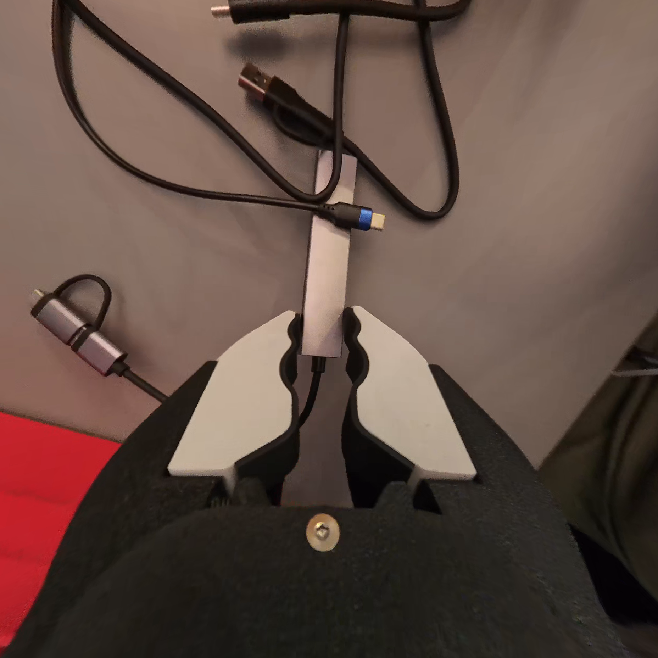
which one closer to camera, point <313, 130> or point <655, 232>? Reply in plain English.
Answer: In the comparison between point <313, 130> and point <655, 232>, the closer to the camera is point <313, 130>.
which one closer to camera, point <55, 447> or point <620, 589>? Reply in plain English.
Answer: In the comparison between point <55, 447> and point <620, 589>, the closer to the camera is point <55, 447>.
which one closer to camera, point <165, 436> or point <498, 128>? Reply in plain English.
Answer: In the comparison between point <165, 436> and point <498, 128>, the closer to the camera is point <165, 436>.
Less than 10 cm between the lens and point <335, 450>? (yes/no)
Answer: no
